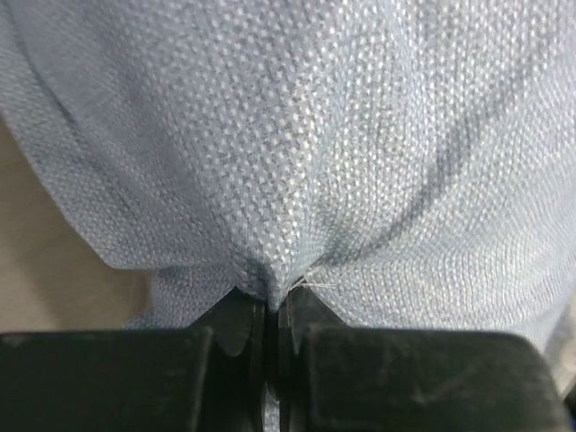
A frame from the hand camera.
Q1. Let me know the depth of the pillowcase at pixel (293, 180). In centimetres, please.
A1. 10.1 centimetres

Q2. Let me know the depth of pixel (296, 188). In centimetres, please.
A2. 10.2 centimetres

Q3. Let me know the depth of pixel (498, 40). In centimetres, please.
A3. 12.2 centimetres

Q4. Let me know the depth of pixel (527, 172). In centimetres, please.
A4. 14.2 centimetres

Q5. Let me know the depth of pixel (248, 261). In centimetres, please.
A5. 10.3 centimetres

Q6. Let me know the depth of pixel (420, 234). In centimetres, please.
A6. 13.6 centimetres

